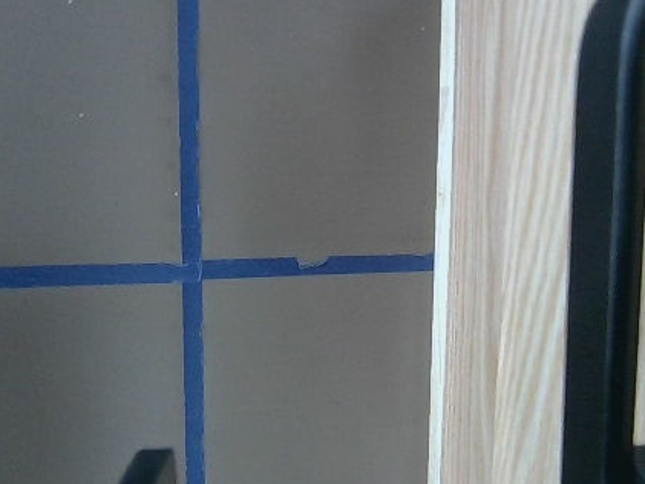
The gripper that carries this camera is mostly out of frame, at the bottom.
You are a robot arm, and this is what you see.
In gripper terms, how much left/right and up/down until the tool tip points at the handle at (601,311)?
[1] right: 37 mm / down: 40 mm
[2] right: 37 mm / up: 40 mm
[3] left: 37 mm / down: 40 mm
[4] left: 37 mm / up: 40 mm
2
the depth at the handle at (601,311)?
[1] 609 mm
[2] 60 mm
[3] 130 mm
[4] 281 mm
3
